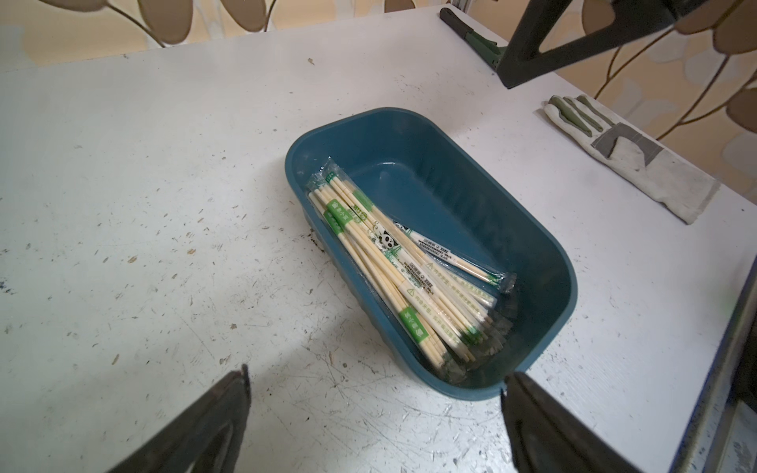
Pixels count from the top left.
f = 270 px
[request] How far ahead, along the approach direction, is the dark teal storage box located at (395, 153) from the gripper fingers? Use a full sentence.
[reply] For the fingertips to be even with the dark teal storage box, the arm must advance 28 centimeters.
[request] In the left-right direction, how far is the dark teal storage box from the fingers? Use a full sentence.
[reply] For the fingers to line up with the dark teal storage box, the hand should shift 2 centimeters right.
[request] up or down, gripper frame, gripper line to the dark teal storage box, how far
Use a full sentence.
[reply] In the gripper's frame, the dark teal storage box sits relative to its pointing line, up or down, at 2 centimeters up.
